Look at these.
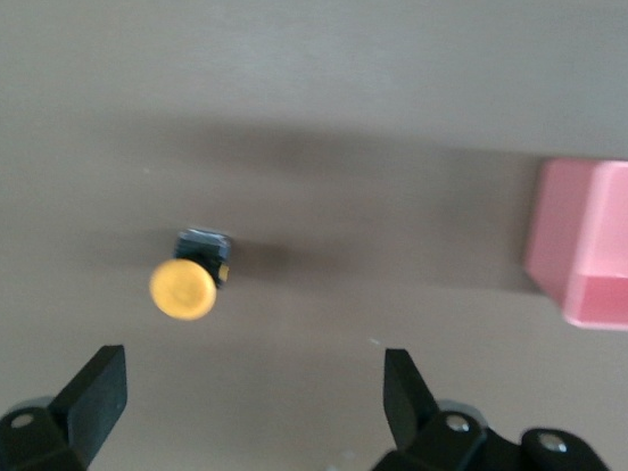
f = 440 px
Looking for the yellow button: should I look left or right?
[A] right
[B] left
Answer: [B]
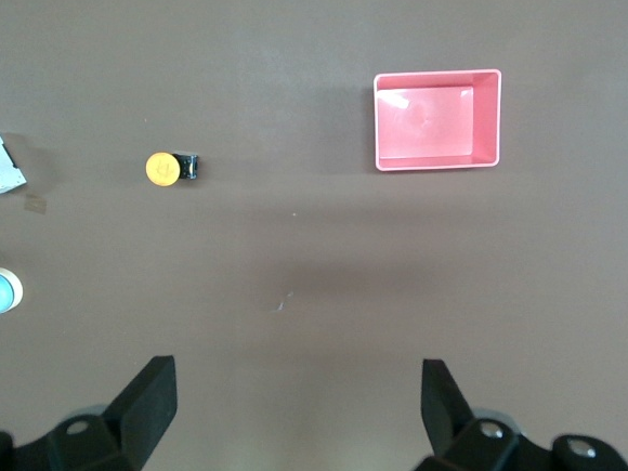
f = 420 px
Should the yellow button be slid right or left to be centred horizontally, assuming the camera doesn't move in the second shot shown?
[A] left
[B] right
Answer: [B]
